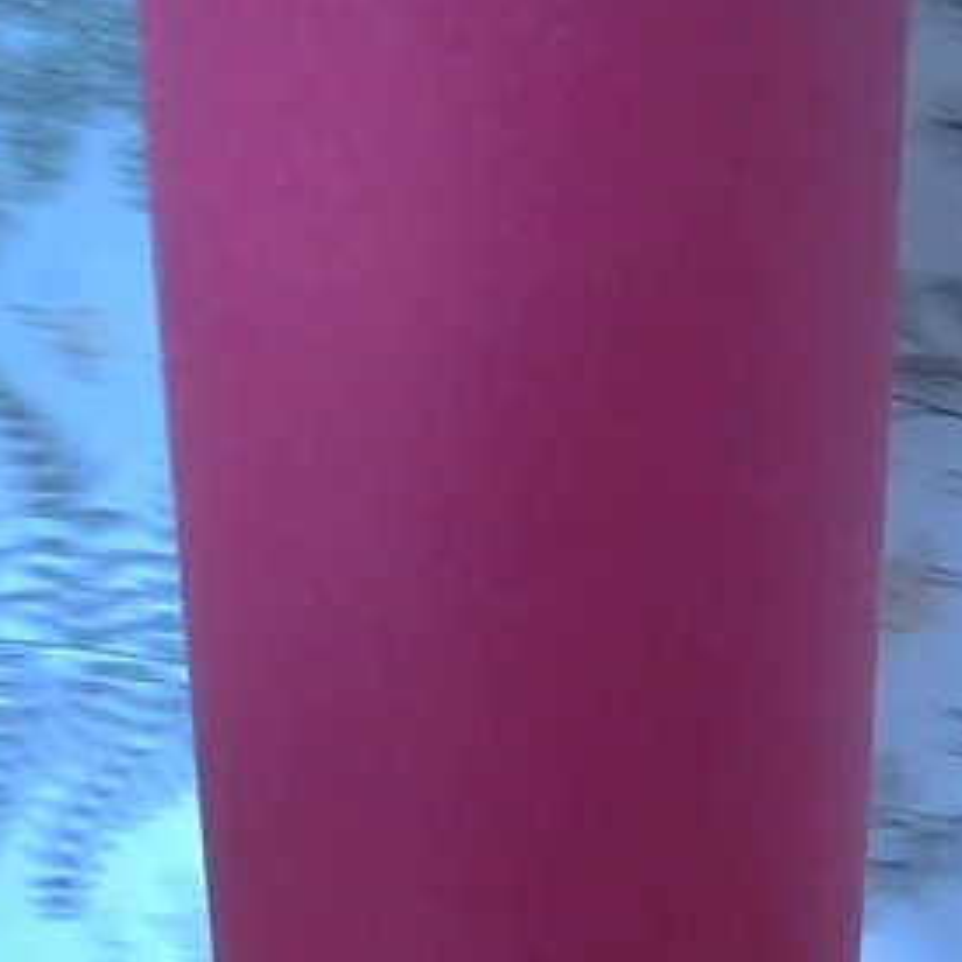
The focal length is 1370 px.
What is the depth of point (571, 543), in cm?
7.3
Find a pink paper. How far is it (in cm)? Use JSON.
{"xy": [522, 82], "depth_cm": 6.7}
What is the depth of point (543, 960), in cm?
7.7
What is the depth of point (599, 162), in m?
0.068
